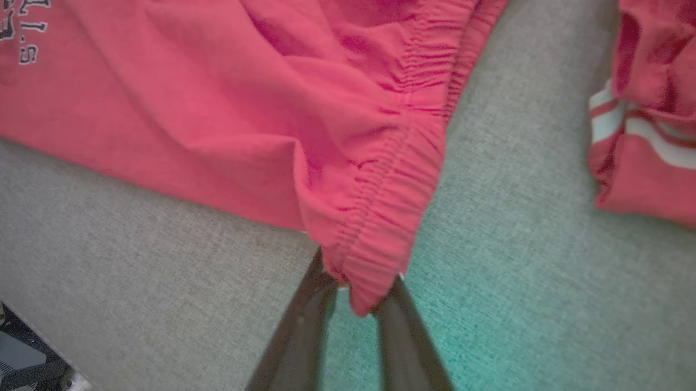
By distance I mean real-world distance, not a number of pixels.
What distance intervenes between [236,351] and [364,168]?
0.303 feet

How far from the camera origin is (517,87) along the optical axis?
0.361 ft

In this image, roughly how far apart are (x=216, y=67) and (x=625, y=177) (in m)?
0.15

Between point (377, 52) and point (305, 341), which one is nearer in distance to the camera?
point (305, 341)

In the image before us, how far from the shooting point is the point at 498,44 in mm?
114

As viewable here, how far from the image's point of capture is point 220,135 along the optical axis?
98mm

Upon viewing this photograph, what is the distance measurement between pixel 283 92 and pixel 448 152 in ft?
0.22

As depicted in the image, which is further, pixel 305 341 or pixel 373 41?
pixel 373 41

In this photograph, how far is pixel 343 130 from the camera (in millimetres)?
82

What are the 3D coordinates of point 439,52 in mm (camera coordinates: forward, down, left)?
(96, -60, -33)

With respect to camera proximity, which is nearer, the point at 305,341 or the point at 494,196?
the point at 305,341

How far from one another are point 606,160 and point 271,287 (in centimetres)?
13.8

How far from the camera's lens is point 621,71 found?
0.08 metres

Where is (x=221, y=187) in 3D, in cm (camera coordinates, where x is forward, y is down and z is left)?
(10.7, -1.2, 5.1)

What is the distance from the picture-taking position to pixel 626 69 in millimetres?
84

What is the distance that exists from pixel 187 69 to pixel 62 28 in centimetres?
7.9

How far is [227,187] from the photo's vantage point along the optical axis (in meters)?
0.11

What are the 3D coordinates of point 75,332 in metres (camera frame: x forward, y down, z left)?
(0.123, 0.056, 0.132)

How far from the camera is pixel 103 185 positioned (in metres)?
0.12

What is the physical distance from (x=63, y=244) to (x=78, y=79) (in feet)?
0.26

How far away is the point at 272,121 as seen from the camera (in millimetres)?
96
